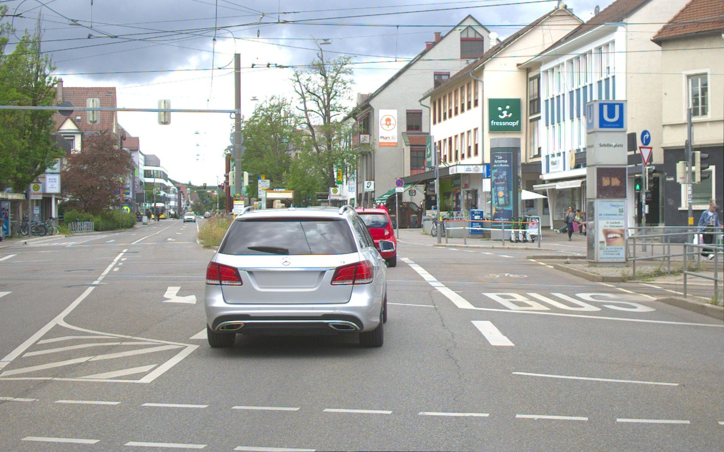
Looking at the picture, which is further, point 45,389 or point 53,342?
point 53,342

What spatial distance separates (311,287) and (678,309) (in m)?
8.76

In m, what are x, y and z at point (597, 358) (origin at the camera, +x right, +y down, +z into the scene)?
(2.36, 1.35, 12.80)

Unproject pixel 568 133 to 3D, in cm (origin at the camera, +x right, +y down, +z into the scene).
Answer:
(1159, -483, 7167)

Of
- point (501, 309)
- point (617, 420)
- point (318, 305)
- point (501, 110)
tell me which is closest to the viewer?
point (617, 420)

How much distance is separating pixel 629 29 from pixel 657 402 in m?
52.6

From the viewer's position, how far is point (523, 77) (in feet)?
254

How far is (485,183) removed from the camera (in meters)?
78.9

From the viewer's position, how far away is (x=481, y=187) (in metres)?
79.7

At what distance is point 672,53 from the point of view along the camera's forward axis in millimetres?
60780

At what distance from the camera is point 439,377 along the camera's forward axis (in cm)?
1128

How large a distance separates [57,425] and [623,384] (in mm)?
4829

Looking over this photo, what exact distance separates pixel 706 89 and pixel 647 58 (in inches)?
164

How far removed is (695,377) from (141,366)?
16.7 feet

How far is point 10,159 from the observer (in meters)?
67.4

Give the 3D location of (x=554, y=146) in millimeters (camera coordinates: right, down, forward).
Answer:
(11147, -4286, 74093)

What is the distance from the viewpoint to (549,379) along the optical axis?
1132 centimetres

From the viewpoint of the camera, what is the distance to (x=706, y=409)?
9.73 meters

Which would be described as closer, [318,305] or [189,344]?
[318,305]

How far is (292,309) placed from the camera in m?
12.2

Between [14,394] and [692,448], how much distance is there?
209 inches

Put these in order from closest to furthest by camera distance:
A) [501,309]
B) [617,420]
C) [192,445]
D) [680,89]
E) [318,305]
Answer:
[192,445] < [617,420] < [318,305] < [501,309] < [680,89]
